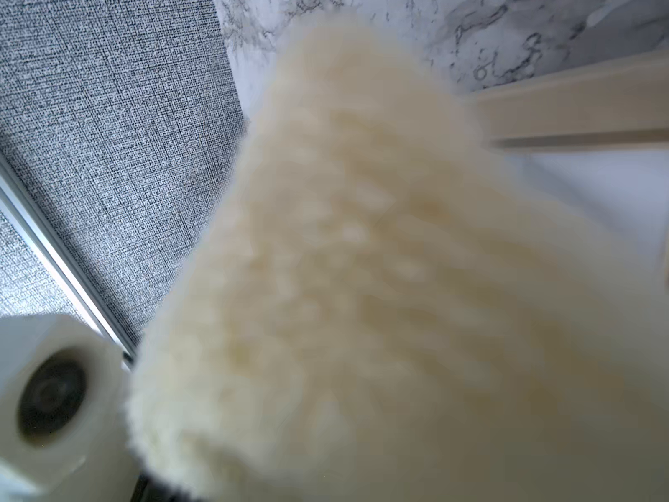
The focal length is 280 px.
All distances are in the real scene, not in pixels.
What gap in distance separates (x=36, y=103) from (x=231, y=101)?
29.2 cm

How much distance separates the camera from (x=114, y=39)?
39.1 cm

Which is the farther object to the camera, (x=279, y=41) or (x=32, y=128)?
(x=32, y=128)

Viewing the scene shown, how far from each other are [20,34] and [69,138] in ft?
0.425

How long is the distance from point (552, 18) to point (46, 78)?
589 millimetres

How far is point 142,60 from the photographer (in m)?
0.418

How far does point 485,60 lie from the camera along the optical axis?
131mm

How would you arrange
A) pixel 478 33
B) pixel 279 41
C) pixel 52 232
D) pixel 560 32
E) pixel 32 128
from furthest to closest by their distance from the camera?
pixel 52 232
pixel 32 128
pixel 279 41
pixel 478 33
pixel 560 32

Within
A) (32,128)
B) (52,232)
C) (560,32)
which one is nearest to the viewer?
(560,32)

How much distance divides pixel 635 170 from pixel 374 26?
14.8 cm

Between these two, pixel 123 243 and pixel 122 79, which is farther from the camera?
pixel 123 243

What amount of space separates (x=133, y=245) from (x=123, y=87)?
263mm

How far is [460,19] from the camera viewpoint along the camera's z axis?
13.4 cm

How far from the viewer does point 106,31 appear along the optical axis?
1.253ft

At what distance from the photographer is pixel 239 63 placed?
0.389 meters

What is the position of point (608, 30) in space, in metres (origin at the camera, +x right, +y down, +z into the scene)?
(0.087, -0.066, 0.098)

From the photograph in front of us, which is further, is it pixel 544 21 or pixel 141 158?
pixel 141 158

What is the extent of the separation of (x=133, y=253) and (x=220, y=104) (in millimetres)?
323

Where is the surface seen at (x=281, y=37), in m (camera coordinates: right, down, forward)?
(-0.054, -0.199, 0.273)

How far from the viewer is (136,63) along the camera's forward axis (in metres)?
0.416

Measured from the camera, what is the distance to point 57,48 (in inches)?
14.29

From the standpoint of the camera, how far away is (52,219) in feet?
1.439

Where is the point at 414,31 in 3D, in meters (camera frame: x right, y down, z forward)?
(0.042, -0.110, 0.155)
